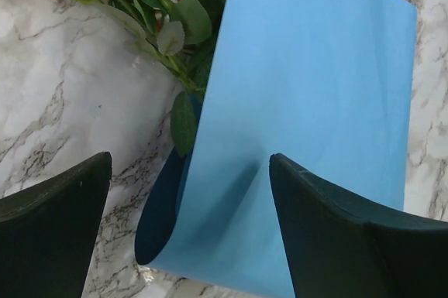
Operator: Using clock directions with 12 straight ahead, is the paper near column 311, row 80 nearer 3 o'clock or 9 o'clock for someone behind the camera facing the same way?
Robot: 3 o'clock.
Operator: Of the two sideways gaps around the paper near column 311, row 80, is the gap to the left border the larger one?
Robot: Yes.
